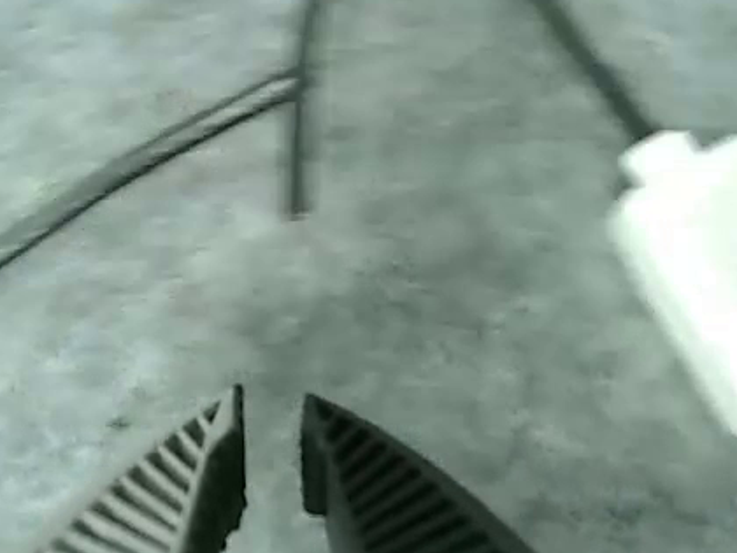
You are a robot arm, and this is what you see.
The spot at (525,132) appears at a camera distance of 165 mm.
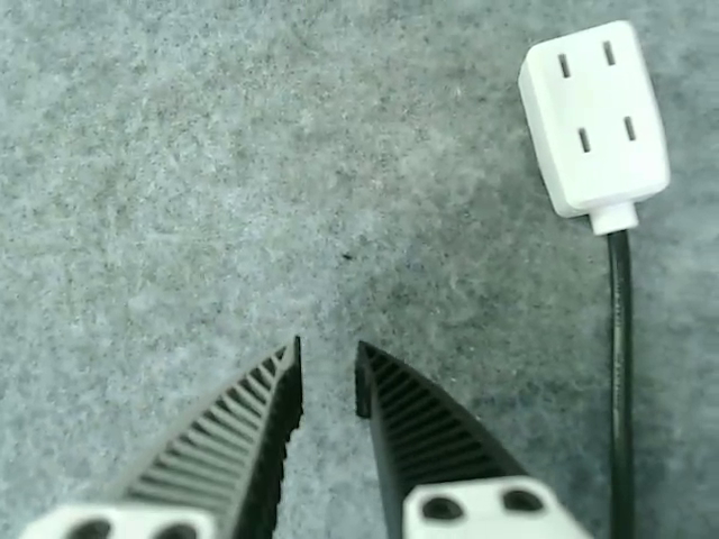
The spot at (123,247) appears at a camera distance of 182 mm.
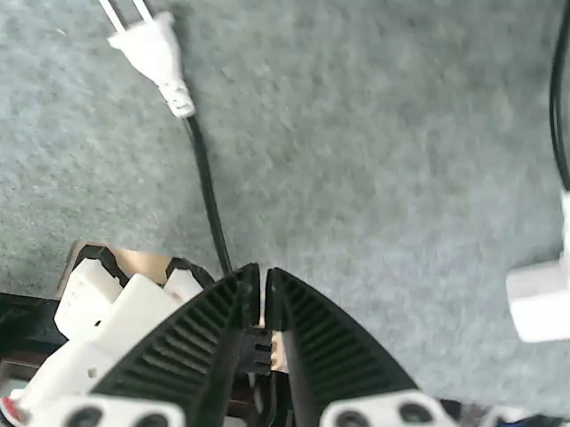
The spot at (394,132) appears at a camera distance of 171 mm.
